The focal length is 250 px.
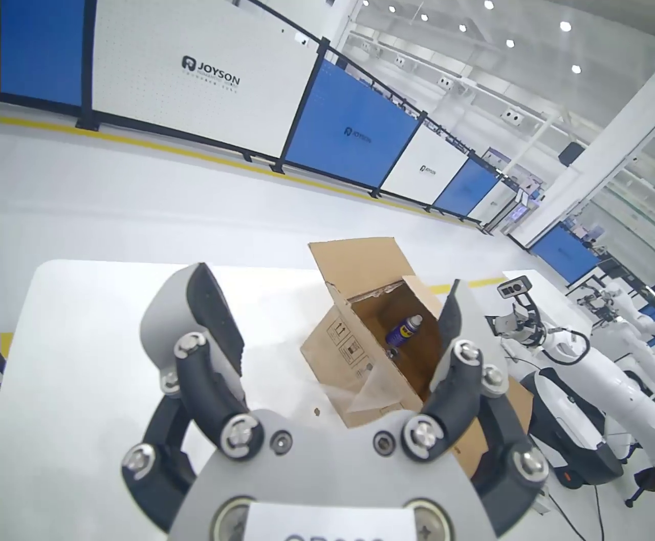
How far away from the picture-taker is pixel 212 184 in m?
1.797

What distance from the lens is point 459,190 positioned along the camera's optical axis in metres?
4.080

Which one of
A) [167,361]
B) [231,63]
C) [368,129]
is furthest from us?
[368,129]

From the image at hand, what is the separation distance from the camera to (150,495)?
0.050 metres

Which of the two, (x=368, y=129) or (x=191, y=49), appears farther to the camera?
(x=368, y=129)

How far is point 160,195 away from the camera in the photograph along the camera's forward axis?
4.754ft

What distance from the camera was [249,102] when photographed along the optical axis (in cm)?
196.8

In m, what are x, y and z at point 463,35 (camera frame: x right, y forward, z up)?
(3.141, 5.504, 5.733)

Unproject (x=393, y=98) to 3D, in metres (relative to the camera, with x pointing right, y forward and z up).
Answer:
(0.662, 2.686, 1.931)

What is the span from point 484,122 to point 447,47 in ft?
6.954

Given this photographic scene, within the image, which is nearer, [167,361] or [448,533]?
[448,533]

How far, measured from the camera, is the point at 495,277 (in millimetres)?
3448

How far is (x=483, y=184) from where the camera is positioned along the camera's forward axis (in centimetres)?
422.9

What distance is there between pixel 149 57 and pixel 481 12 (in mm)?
7082

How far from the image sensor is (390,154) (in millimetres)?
2960

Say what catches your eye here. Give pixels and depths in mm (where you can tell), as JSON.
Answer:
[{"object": "box", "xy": [337, 338]}, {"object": "blue spray can", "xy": [404, 330], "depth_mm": 526}]

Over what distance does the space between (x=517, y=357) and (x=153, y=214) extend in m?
2.928

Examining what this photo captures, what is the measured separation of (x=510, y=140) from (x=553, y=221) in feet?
7.528
